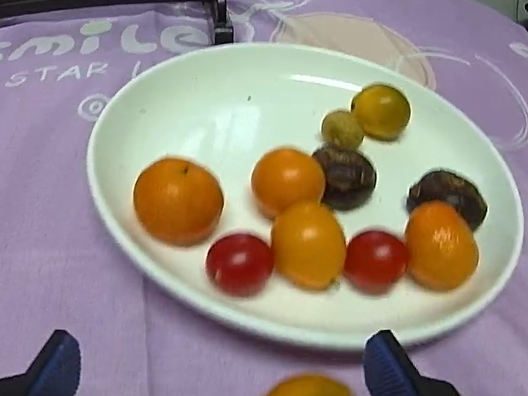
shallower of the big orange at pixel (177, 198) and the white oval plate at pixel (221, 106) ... big orange
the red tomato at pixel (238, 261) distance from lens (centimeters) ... 19.1
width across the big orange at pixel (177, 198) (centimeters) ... 4.3
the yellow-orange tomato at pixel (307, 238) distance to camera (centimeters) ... 19.6
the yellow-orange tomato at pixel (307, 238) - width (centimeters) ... 3.5
